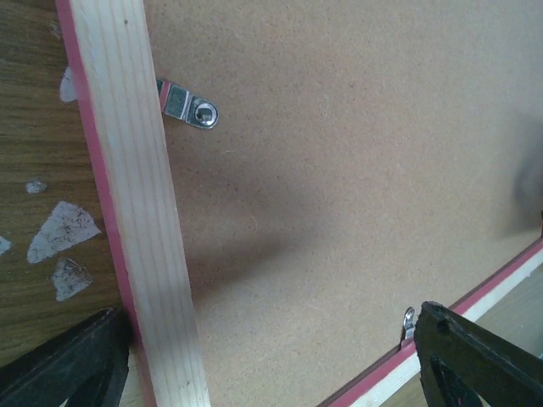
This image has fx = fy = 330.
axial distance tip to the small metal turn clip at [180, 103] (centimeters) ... 3.3
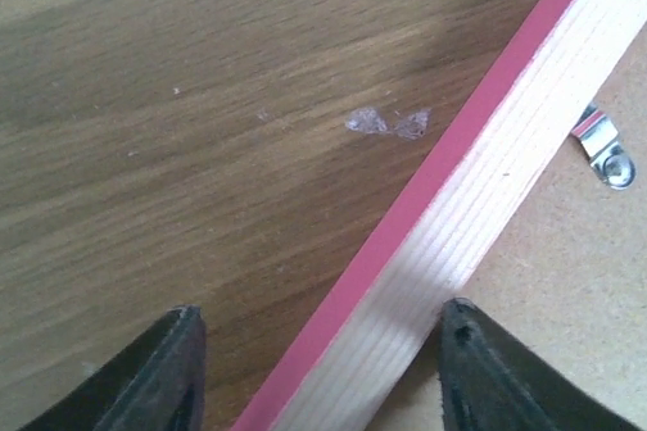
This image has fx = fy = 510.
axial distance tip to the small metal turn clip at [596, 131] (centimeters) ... 2.8
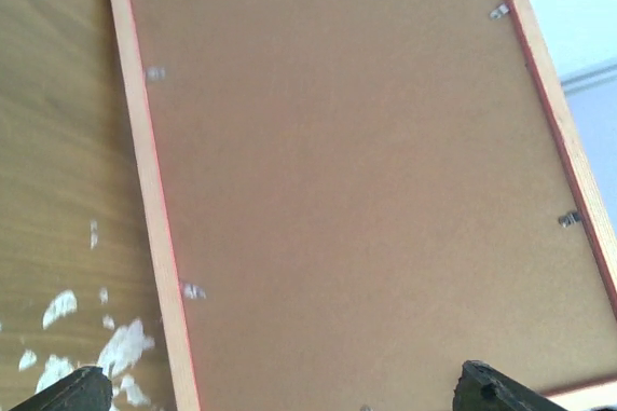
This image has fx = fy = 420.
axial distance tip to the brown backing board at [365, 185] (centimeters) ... 20.6
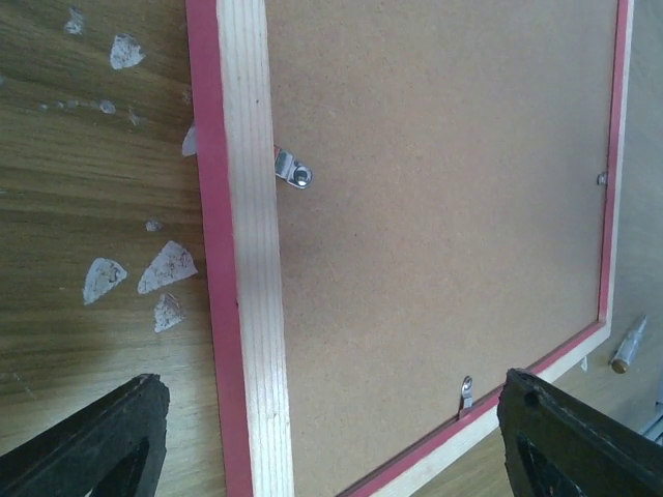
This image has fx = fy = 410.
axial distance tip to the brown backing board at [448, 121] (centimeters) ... 12.2
